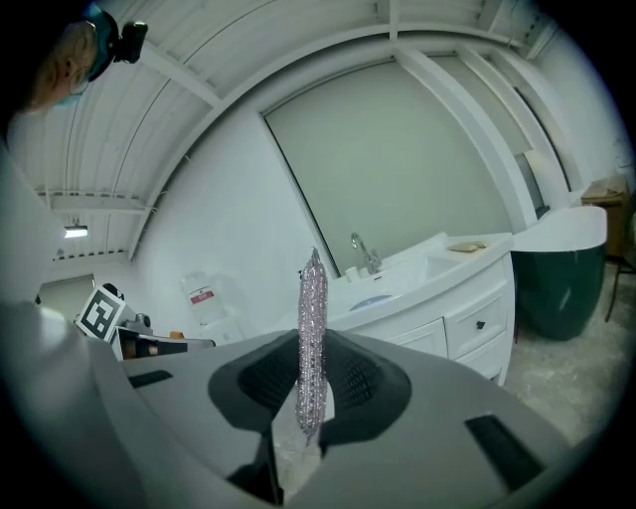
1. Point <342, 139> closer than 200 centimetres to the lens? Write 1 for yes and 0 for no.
1
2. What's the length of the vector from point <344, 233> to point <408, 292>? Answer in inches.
They're about 28.1 inches apart.
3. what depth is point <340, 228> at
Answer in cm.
Its depth is about 105.8 centimetres.
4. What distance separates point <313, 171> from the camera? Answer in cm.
The depth is 108.0 centimetres.
